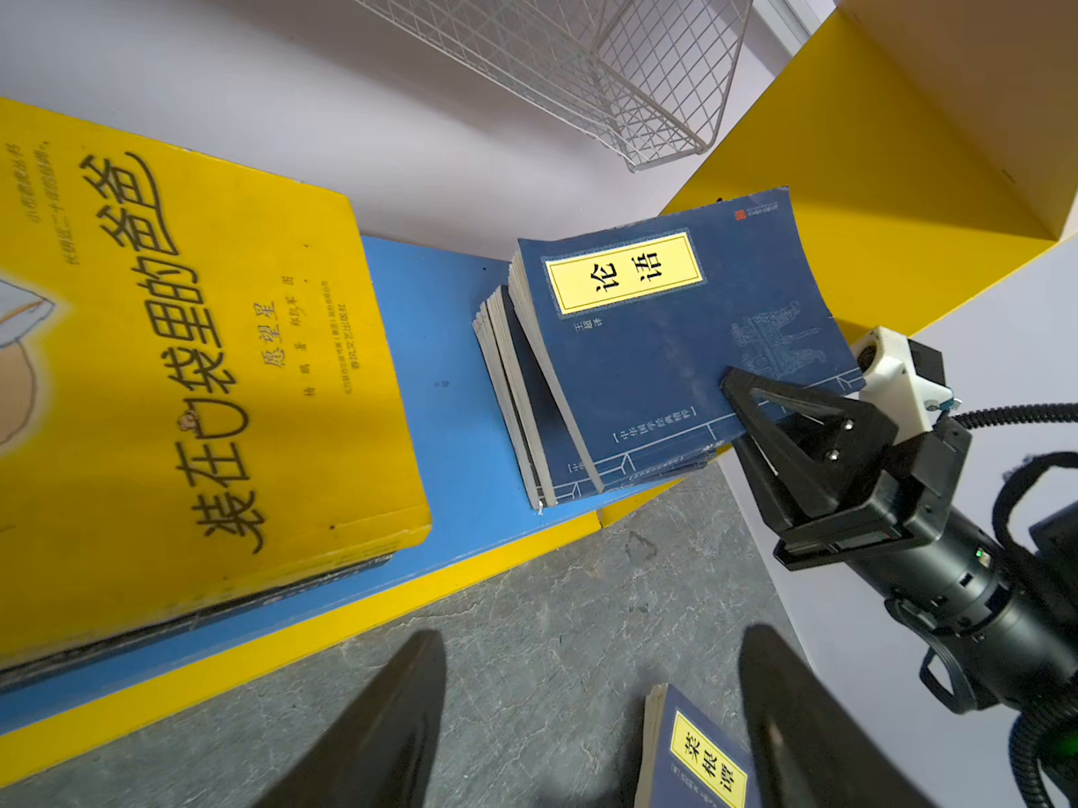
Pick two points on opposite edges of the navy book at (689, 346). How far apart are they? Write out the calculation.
True span ≈ 12.0 cm
Opposite edges: (640, 221), (727, 442)
Apparent span = √((727 - 640)² + (442 - 221)²) = 238 px
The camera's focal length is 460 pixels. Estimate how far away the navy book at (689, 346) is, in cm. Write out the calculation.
Depth = focal length · true span / apparent span = 460 · 12.0 / 238 = 23.2 cm
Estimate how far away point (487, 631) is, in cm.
36.2
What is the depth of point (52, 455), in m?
0.114
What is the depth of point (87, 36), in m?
0.280
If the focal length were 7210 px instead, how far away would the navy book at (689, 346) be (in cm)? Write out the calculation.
Depth = focal length · true span / apparent span = 7210 · 12.0 / 238 = 363.5 cm
